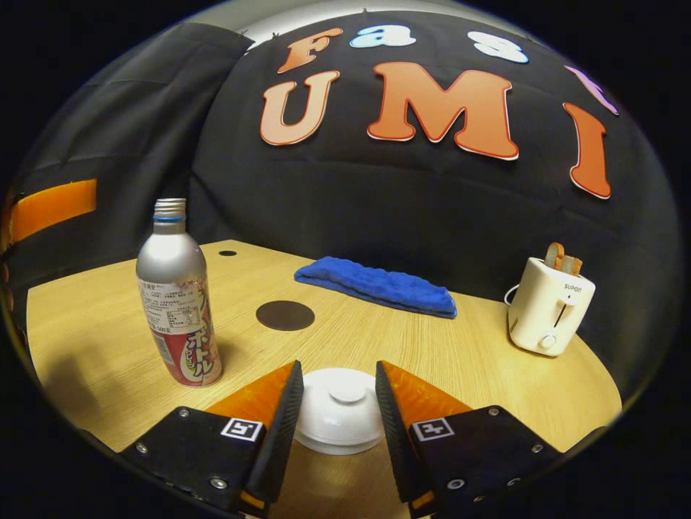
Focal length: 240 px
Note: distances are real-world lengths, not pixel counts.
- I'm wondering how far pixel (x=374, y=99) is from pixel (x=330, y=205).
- Around 37 cm, point to point.
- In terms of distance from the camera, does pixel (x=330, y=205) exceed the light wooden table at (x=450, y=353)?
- yes
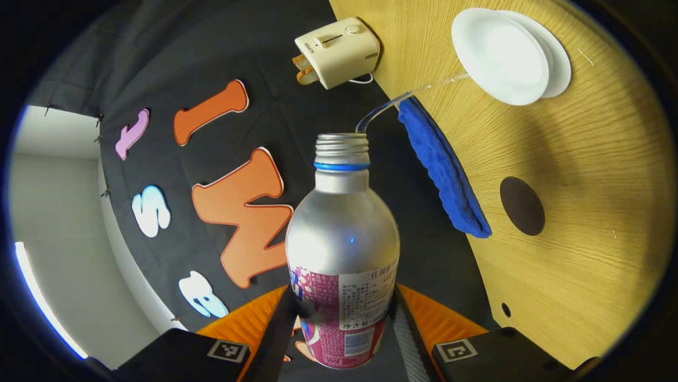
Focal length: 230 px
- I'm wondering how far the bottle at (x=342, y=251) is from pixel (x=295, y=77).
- Around 63 cm, point to point.
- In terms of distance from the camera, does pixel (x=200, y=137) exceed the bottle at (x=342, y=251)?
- yes
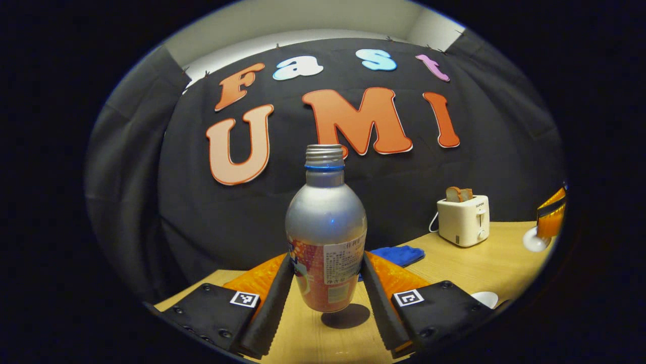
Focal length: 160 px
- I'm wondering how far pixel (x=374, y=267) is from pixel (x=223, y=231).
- Around 55 cm, point to point.
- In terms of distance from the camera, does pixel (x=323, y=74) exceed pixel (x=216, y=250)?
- yes
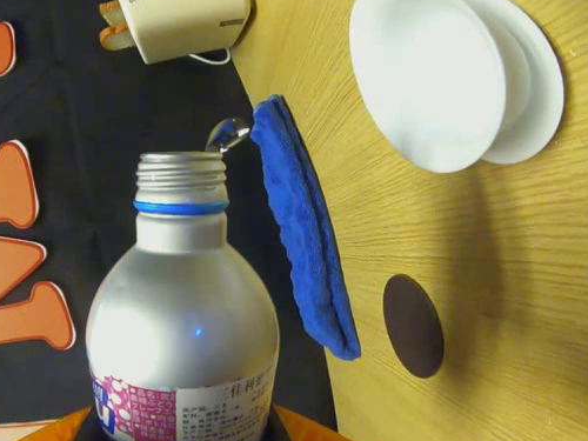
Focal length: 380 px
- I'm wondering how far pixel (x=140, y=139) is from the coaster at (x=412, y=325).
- Around 50 cm, point to point.
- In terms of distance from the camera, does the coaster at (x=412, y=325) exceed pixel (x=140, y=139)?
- no
